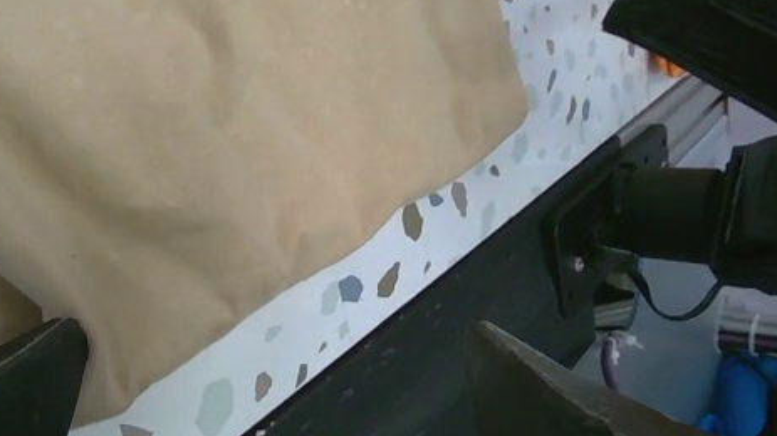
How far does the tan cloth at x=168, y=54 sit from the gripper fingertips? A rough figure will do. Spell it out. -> nine centimetres
